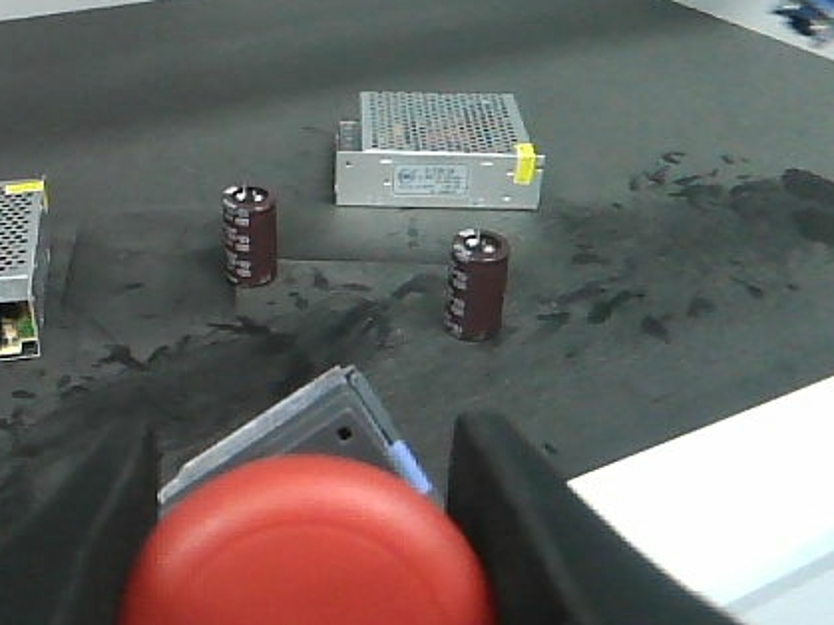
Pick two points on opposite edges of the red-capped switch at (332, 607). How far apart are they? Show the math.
Real span ≈ 3.4 cm
Endpoints: (122, 607), (492, 607)
Span in the image = 492 − 122 = 370 px
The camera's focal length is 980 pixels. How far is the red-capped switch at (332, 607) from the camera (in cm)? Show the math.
Distance from the camera = focal length × real span ÷ span in the image = 980 × 3.4 ÷ 370 = 9.0 cm
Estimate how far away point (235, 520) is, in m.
0.088
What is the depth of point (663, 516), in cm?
38.7
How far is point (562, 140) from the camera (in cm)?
72.1
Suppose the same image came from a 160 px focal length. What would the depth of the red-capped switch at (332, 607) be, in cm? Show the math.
Distance from the camera = focal length × real span ÷ span in the image = 160 × 3.4 ÷ 370 = 1.5 cm
